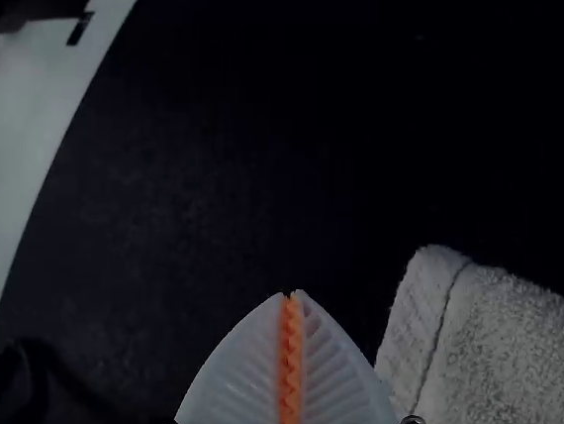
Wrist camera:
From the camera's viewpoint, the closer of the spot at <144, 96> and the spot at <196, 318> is the spot at <196, 318>.
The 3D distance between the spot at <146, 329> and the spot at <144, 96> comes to 17.0 cm.
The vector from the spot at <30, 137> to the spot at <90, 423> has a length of 38.8 cm.
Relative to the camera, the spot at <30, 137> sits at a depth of 57.7 cm.
